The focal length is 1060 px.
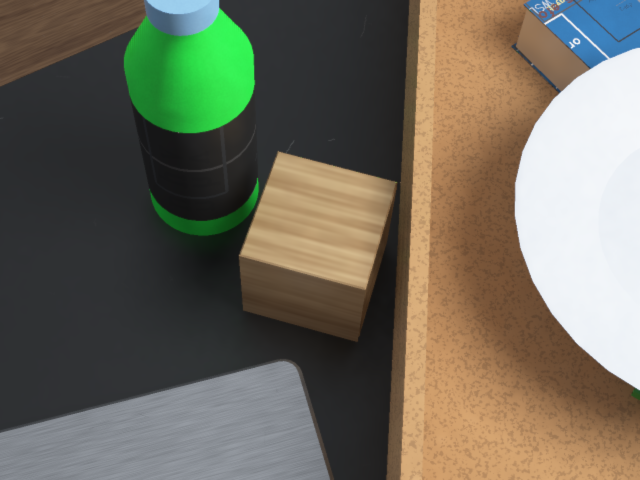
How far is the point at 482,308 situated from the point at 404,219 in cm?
6.1

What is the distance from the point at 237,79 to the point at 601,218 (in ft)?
0.621

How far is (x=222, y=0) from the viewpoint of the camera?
0.618 metres

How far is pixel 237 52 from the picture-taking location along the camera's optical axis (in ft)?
1.475

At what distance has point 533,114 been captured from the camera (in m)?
0.582

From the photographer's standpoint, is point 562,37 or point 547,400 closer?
point 547,400

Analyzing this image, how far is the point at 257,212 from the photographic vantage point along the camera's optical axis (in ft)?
1.580

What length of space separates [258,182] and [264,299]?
0.265ft

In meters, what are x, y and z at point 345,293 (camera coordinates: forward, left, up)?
(0.473, -0.011, -0.024)

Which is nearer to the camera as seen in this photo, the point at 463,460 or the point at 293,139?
the point at 463,460

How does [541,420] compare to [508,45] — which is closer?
[541,420]

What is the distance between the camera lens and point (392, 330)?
519mm

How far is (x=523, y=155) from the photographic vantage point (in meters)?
0.503

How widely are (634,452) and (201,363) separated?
0.207 meters

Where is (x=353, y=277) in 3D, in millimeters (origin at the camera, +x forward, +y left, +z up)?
(467, -15, -17)

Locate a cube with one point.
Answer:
[316,245]

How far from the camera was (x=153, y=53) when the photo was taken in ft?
1.434

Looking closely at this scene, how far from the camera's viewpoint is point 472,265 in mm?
535
